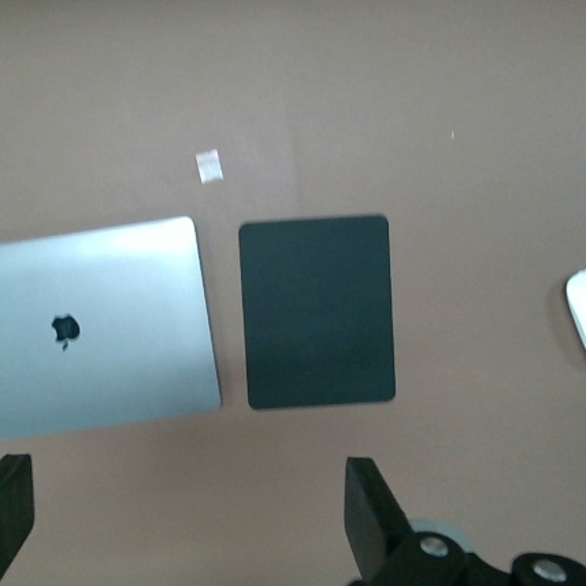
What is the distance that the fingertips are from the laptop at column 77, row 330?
That's about 433 millimetres.
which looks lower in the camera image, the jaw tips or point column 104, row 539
In the camera image, point column 104, row 539 appears lower than the jaw tips.
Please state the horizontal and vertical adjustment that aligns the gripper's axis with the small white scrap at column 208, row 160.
You'd move 6 millimetres to the left and 142 millimetres up.
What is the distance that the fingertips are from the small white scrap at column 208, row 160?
That's about 447 millimetres.
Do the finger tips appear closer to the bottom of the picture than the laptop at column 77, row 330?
Yes.
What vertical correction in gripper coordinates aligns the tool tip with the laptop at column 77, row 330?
For the arm to point straight at the laptop at column 77, row 330, its up/down shift in the end effector's frame is 40 millimetres down.
